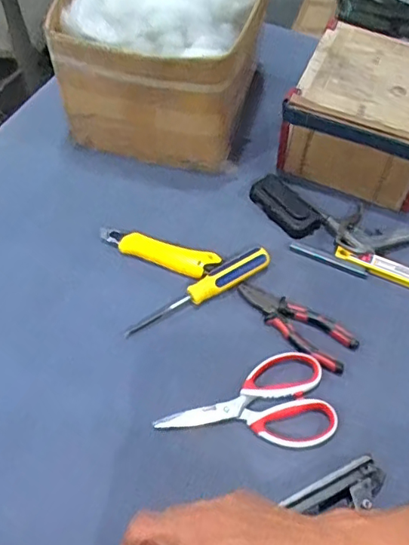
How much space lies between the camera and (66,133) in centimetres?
79.4

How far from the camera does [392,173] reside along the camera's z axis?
0.706 m

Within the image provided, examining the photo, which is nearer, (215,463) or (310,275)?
(215,463)

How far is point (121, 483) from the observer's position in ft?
1.789

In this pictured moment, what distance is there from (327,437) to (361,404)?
5.6 centimetres

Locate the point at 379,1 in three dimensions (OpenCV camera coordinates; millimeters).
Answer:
(603, -938, 1760)

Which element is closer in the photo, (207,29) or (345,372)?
(345,372)

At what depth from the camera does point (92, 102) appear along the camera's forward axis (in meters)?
0.730

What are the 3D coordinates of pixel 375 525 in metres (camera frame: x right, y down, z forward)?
(0.099, 0.147, 0.313)

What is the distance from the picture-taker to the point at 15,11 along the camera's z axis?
4.828ft

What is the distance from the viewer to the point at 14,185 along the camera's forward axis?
0.770m

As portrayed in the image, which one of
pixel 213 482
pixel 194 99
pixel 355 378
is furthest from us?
pixel 194 99

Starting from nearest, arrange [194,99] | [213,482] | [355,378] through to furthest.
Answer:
[213,482] → [355,378] → [194,99]

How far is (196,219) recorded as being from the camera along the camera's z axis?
752 millimetres

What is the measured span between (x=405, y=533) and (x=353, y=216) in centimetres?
48.5

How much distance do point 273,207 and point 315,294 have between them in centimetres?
14.4

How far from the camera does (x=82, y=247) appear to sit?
722 millimetres

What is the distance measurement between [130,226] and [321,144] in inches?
11.41

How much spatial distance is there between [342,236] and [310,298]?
0.349 ft

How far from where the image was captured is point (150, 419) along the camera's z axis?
0.585 meters

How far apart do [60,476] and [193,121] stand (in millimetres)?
454

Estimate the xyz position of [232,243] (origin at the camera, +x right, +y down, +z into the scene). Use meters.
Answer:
(0.039, -0.040, 0.734)
